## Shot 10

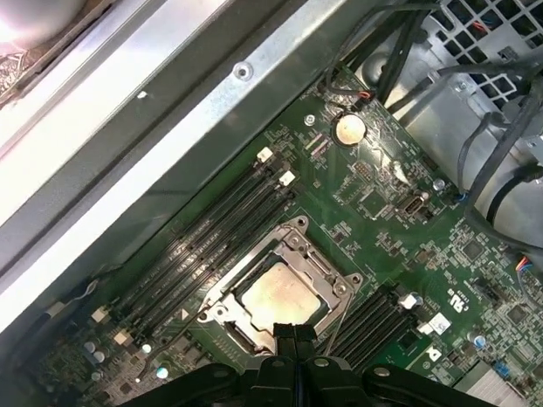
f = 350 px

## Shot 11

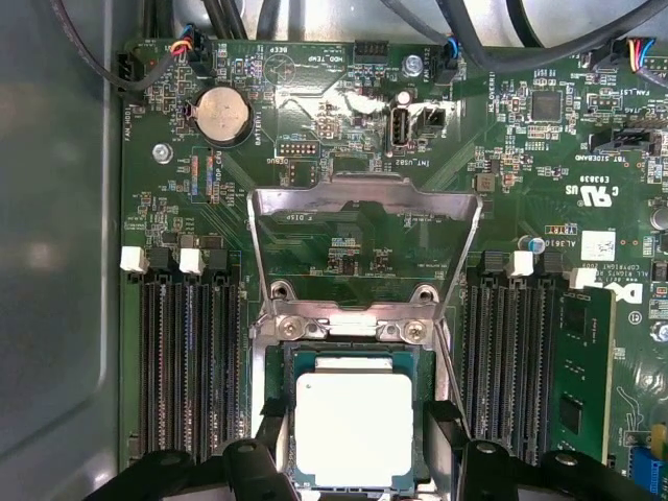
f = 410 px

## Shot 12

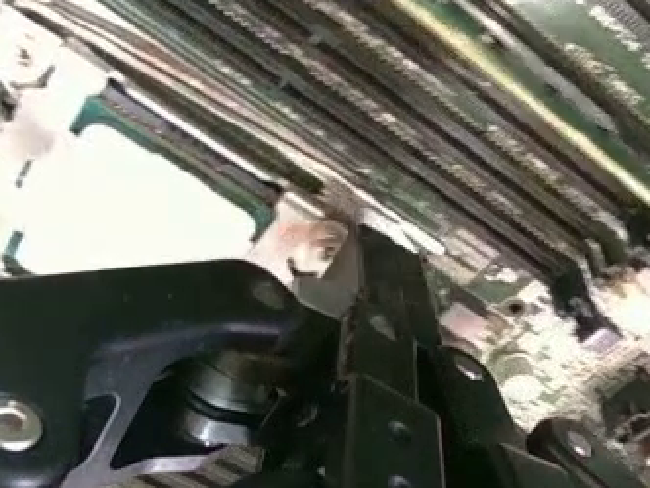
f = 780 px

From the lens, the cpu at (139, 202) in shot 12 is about 15.9 cm away.
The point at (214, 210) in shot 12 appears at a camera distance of 15.9 cm.
